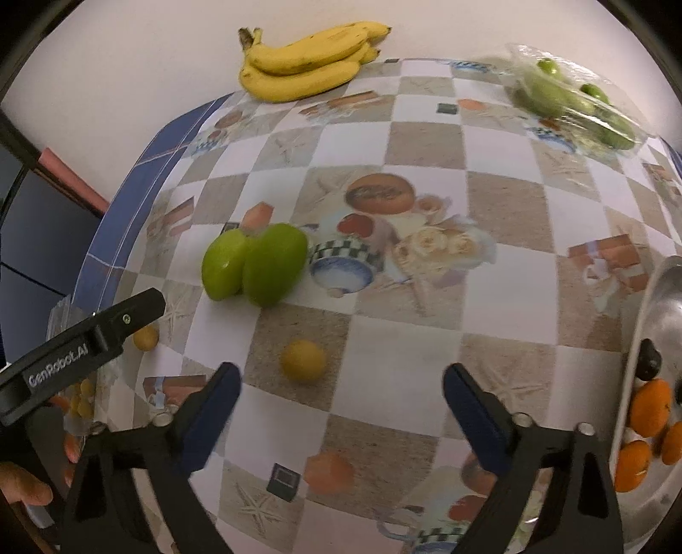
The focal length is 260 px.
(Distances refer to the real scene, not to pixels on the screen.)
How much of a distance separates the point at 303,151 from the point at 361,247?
0.416ft

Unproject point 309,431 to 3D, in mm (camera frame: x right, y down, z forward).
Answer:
(-18, 84, 143)

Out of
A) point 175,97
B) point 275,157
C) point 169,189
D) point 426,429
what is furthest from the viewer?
point 175,97

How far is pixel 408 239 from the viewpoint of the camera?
166mm

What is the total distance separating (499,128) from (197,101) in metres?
0.565

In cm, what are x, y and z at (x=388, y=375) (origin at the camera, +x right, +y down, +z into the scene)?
(2.8, 4.7, 14.3)

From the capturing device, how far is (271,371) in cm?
16.3

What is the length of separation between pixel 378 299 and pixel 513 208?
0.395 feet

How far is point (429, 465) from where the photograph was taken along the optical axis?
4.65 inches

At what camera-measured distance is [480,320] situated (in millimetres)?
138

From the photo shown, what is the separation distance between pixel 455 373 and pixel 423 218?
114 millimetres

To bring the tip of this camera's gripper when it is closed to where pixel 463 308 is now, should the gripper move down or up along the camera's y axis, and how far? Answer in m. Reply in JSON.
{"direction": "up", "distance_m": 0.027}

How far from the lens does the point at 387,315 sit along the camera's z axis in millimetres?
155

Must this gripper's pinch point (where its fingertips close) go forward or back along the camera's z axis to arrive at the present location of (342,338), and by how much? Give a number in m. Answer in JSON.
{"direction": "forward", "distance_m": 0.029}

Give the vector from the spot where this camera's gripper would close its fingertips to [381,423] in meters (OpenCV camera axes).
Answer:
(0.022, 0.038, 0.006)

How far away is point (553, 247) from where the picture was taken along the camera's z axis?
0.134m

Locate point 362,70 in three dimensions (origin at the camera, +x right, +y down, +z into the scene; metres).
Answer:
(0.032, -0.310, 0.266)

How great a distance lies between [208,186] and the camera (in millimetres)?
252

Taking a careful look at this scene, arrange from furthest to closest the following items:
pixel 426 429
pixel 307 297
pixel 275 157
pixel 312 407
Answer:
1. pixel 275 157
2. pixel 307 297
3. pixel 312 407
4. pixel 426 429

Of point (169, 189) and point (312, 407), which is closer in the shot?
point (312, 407)

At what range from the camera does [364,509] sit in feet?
0.382

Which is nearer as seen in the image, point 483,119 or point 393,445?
point 393,445

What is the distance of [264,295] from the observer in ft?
0.525

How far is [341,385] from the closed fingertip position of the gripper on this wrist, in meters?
0.027

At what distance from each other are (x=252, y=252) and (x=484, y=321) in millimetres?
149

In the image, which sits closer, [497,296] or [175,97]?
[497,296]

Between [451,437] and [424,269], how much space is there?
0.336 feet
